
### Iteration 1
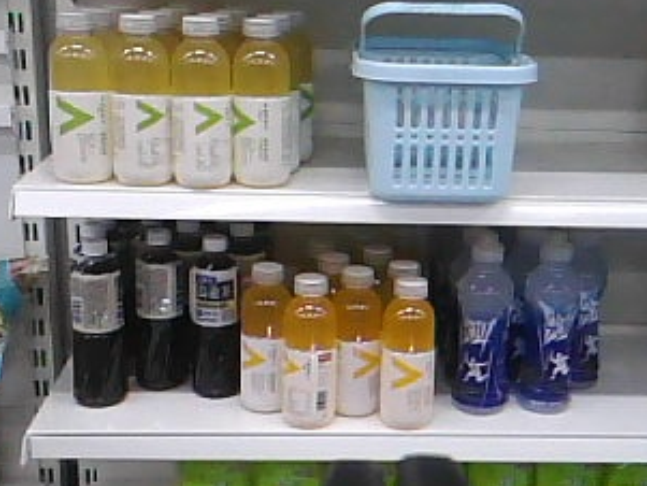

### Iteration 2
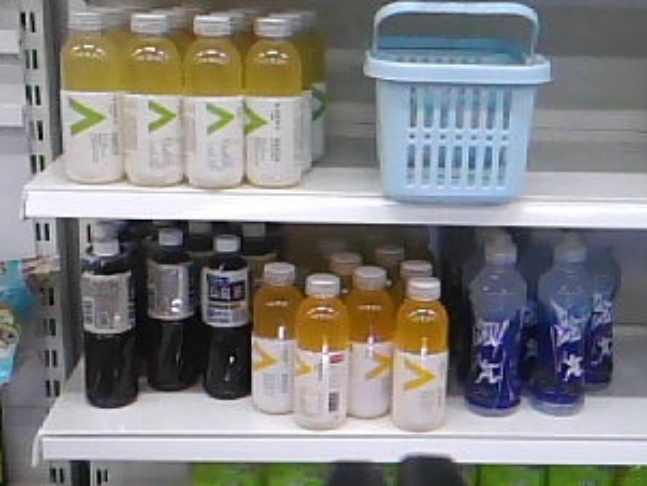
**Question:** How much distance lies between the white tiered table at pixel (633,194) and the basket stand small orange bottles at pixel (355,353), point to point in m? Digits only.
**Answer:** 0.38

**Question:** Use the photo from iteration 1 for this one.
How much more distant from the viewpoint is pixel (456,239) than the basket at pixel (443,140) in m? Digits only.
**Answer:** 0.28

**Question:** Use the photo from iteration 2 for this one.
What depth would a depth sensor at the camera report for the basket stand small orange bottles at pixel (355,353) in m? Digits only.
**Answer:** 1.27

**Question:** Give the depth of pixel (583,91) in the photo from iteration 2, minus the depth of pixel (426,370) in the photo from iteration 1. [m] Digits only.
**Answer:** 0.23

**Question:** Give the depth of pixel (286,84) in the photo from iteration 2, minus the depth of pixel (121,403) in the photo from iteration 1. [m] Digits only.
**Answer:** -0.18

